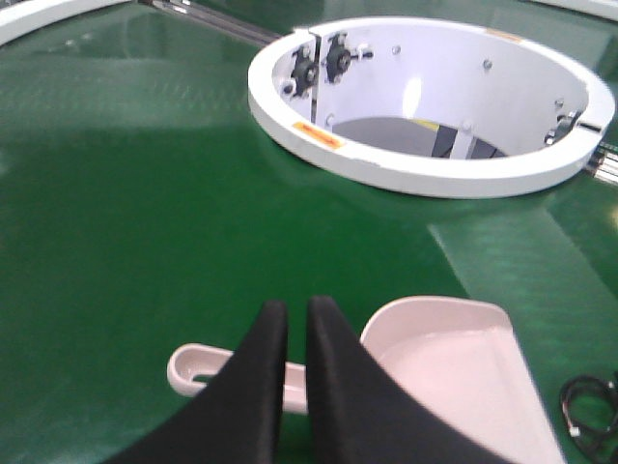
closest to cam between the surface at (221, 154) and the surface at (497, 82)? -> the surface at (221, 154)
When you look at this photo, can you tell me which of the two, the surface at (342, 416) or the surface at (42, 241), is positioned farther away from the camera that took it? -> the surface at (42, 241)
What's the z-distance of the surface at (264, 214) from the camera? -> roughly 0.562 meters
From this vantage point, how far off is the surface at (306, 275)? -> roughly 0.491 meters
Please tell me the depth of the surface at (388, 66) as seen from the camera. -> roughly 1.078 meters
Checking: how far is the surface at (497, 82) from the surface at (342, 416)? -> roughly 1.062 meters
